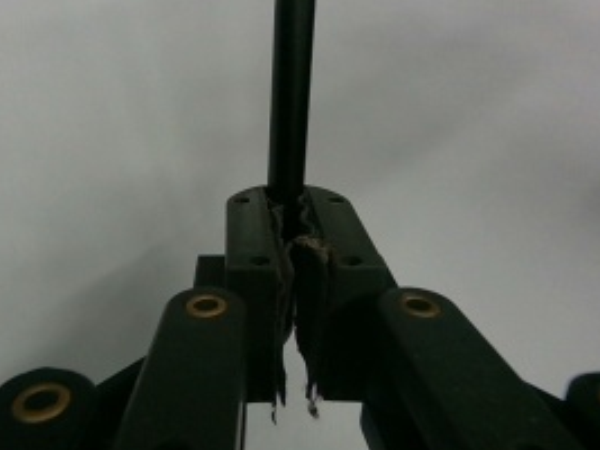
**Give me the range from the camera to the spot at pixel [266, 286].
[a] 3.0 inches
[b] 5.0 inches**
a

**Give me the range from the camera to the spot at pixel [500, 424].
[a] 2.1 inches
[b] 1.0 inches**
a

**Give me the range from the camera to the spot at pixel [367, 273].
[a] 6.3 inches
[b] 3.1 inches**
b

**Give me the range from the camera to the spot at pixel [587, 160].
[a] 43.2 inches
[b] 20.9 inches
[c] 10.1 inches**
c

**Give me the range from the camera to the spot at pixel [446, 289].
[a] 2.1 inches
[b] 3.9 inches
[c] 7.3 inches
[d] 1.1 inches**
c

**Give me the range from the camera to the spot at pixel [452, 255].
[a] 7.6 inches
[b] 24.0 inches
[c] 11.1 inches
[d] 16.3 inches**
a

